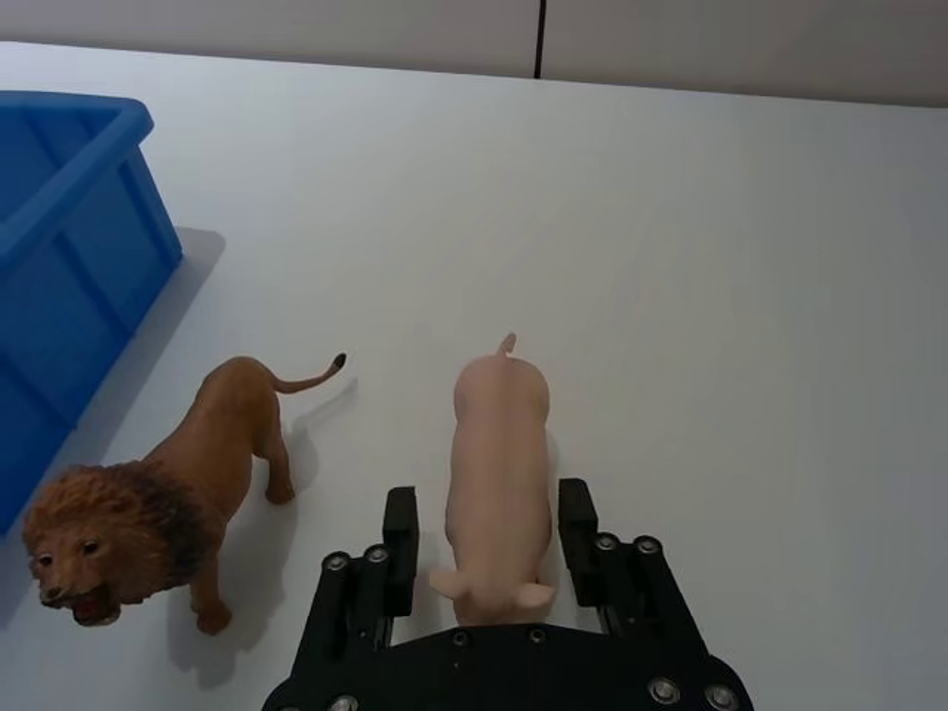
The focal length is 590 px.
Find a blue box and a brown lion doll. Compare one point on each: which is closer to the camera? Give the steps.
Blue box: at (74, 194), depth ≈ 19.9 cm
Brown lion doll: at (165, 511), depth ≈ 13.2 cm
Depths: 13.2 < 19.9
Answer: brown lion doll
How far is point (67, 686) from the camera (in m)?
0.159
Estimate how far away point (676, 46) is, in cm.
39.1
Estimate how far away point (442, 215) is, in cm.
30.5
